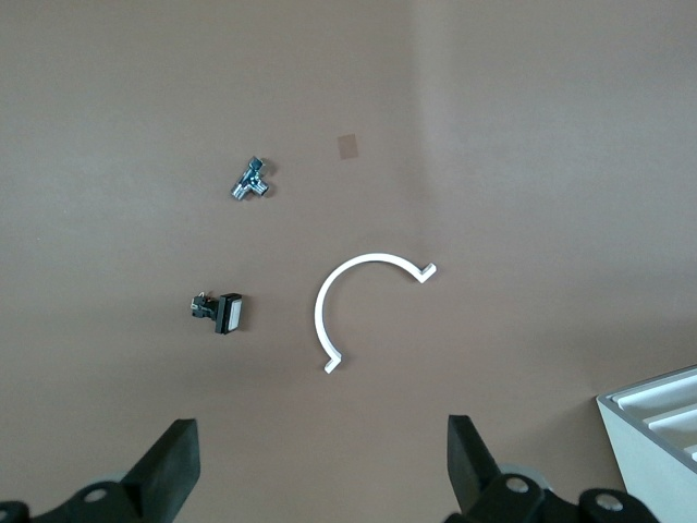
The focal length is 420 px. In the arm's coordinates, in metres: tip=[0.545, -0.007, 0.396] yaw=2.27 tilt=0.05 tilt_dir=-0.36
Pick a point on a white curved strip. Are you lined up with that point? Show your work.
White curved strip: pixel (376, 256)
Going straight down, the gripper lands at: (358, 278)
Gap right in the picture ≈ 0.024 m
Gap up in the picture ≈ 0.030 m
Picture right, in the arm's axes = (cos(yaw), sin(yaw)) = (cos(2.27), sin(2.27)) = (-0.644, 0.765)
Picture up, in the arm's axes = (-sin(yaw), cos(yaw)) = (-0.765, -0.644)
Move = gap right × picture right + gap up × picture up = 0.024 × (-0.644, 0.765) + 0.030 × (-0.765, -0.644) = (-0.038, -0.001) m
New position = tip + move = (0.545, -0.007) + (-0.038, -0.001) = (0.507, -0.008) m
Length of the move = √((-0.038)² + (-0.001)²) = 0.038 m
Lined up (within 0.02 m)? 0.038 ≥ 0.02, so no
